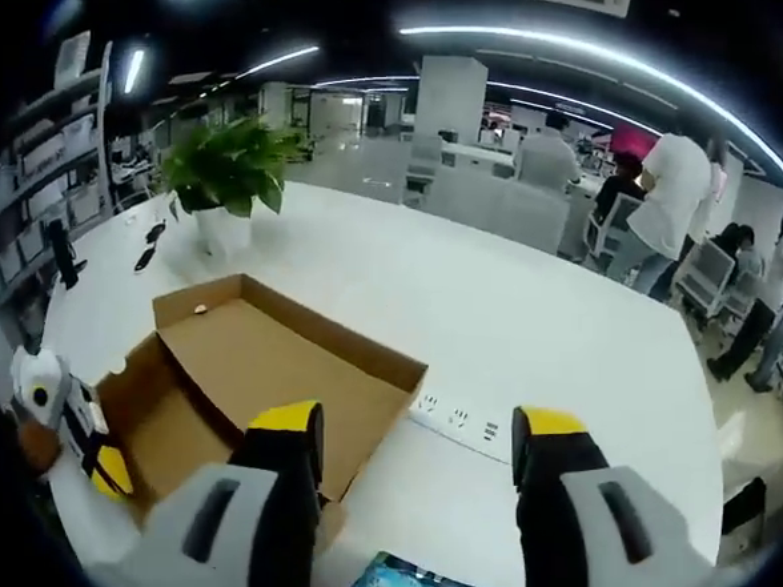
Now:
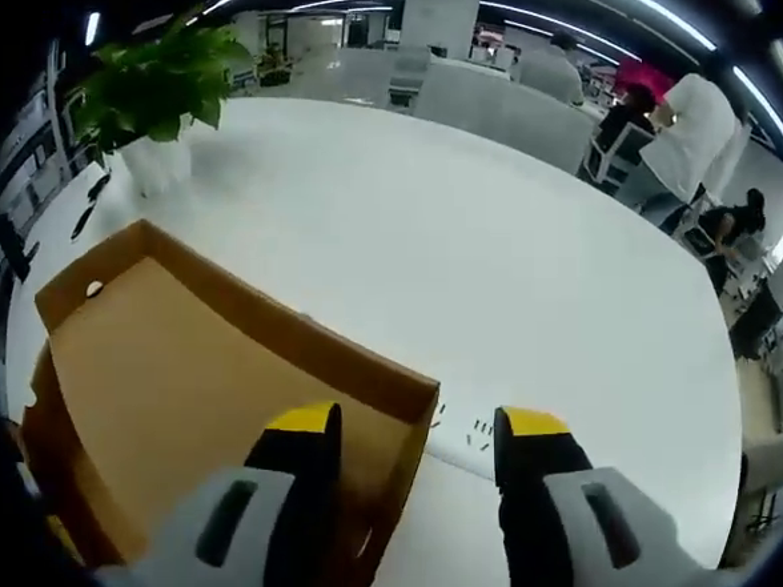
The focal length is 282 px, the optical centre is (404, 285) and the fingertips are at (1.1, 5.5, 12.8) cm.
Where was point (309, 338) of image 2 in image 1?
[361, 345]
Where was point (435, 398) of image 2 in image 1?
[424, 375]
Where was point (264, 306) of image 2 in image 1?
[334, 327]
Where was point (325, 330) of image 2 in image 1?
[367, 342]
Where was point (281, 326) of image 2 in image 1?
[344, 338]
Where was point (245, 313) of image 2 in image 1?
[319, 332]
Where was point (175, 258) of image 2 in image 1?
[266, 302]
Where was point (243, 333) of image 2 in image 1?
[312, 343]
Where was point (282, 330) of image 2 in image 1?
[345, 340]
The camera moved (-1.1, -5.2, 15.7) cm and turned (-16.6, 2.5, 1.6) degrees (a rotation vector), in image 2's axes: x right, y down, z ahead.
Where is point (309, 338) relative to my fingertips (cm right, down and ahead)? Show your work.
Match in image 1: (361, 345)
Lens distortion: small
Corrected for the turn = (361, 345) rotated by (16.6, -2.5, -1.6) degrees = (350, 264)
Shift in y = 264 − 338 = -74 px
Pixels from centre = 264 − 285 = -21 px
Depth = (focal length × move down − pixels from centre × move ahead) / shift = (282 × (-5.2) − (-21) × 15.7) / (-74) = (-1466.4 − (-329.7)) / (-74) = -1136.7 / (-74) = 15.4 cm
Right of the camera ≈ -5.5 cm
Down from the camera ≈ 3.1 cm
Offset = (right, down, depth) − fingertips = (-5.5, 3.1, 15.4) − (1.1, 5.5, 12.8) = (-6.6, -2.4, 2.6) cm
Is that point where the fingertips would close? no
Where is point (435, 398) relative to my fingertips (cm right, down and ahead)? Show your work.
Match in image 1: (424, 375)
Lens distortion: small
Corrected for the turn = (424, 375) rotated by (16.6, -2.5, -1.6) degrees = (412, 290)
Shift in y = 290 − 398 = -108 px
Pixels from centre = 290 − 285 = 5 px
Depth = (focal length × move down − pixels from centre × move ahead) / shift = (282 × (-5.2) − 5 × 15.7) / (-108) = (-1466.4 − 78.5) / (-108) = -1544.9 / (-108) = 14.3 cm
Right of the camera ≈ 1.7 cm
Down from the camera ≈ 6.1 cm
Offset = (right, down, depth) − fingertips = (1.7, 6.1, 14.3) − (1.1, 5.5, 12.8) = (0.6, 0.6, 1.5) cm
Is that point where the fingertips would close? no
